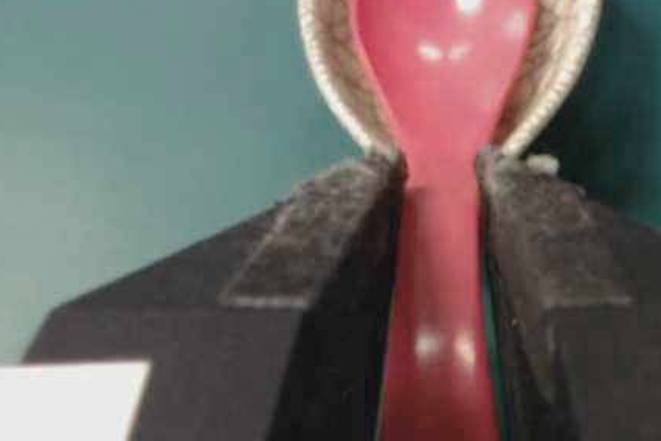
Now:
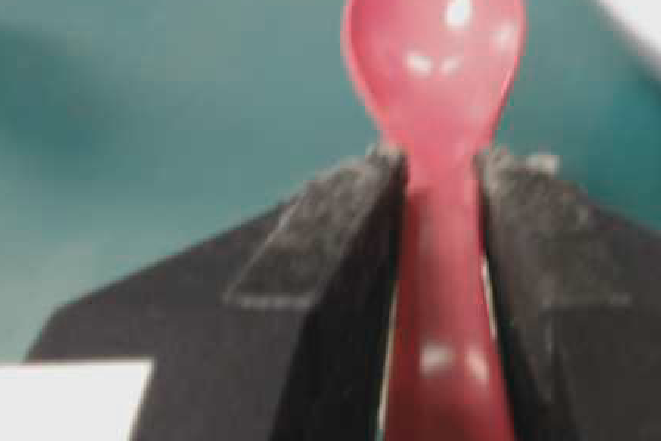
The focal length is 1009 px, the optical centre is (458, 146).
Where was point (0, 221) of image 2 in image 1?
out of view
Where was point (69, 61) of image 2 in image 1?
out of view
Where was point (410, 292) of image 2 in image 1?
moved
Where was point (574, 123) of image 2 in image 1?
out of view
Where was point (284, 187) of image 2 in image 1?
out of view
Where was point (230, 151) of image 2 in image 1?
out of view
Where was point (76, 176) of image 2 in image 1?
out of view
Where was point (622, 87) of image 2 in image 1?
out of view
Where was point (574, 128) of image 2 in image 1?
out of view
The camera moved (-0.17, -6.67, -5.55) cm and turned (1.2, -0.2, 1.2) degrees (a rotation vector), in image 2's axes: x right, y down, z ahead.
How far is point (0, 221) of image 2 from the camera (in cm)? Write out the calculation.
Match in image 1: out of view, so can't triangulate
Depth: about 32.4 cm
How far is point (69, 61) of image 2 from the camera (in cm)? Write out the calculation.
Match in image 1: out of view, so can't triangulate
Depth: about 36.2 cm
